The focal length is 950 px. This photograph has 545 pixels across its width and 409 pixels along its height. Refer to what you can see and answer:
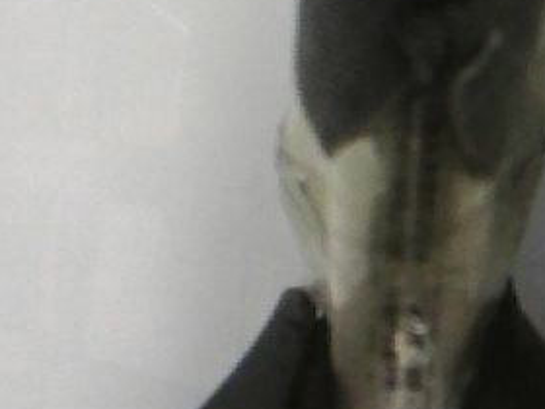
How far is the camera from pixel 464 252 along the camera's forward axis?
0.291 feet

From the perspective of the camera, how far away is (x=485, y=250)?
0.091m

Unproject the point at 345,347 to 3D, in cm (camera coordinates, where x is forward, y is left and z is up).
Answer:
(9.8, -0.7, -1.5)

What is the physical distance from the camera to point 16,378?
12.43 inches

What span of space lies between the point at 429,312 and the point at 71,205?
242 mm

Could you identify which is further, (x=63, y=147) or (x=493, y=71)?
(x=63, y=147)

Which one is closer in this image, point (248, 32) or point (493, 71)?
point (493, 71)

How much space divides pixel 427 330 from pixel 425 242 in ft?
0.037

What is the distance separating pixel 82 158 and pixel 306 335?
22.7 cm

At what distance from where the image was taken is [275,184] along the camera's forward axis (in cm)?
37.5

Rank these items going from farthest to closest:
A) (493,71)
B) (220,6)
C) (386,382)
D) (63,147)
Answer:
(220,6)
(63,147)
(386,382)
(493,71)

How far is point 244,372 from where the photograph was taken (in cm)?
10.1

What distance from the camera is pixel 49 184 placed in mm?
315

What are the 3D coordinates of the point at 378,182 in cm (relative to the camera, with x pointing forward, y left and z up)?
(8.2, -0.9, 0.2)

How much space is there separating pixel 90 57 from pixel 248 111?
6.6cm

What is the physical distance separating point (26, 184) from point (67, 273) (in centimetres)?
3.3

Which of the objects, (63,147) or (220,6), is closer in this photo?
(63,147)

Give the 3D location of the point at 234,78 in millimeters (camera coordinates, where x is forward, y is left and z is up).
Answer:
(357, 14, 47)

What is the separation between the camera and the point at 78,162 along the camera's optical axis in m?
0.320

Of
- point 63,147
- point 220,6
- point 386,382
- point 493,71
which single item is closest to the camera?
point 493,71

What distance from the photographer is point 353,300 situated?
94mm

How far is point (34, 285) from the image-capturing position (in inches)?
12.42

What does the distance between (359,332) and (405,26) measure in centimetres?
3.6
